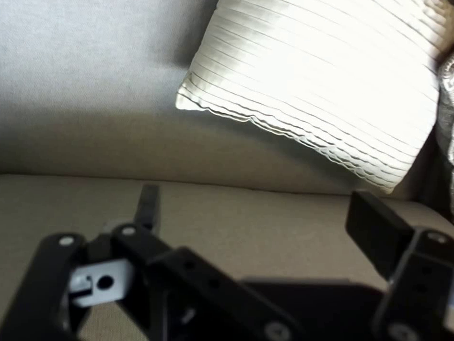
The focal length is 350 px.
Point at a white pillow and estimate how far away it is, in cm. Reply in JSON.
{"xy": [314, 65], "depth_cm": 40.7}
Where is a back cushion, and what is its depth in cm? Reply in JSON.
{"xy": [75, 60], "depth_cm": 46.7}
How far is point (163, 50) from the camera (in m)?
0.482
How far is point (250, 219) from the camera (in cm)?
51.6
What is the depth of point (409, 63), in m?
0.420
